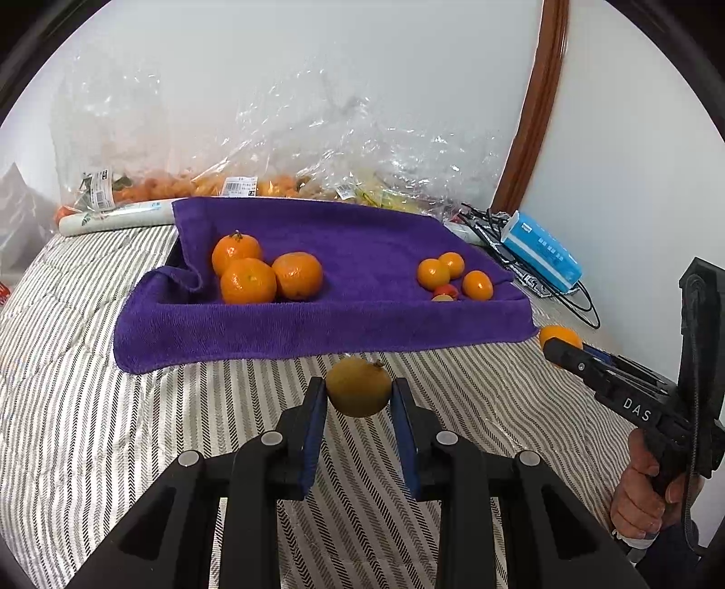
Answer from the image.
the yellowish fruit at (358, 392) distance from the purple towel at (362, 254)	22.1 cm
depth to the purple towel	30.8 cm
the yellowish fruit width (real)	2.7 cm
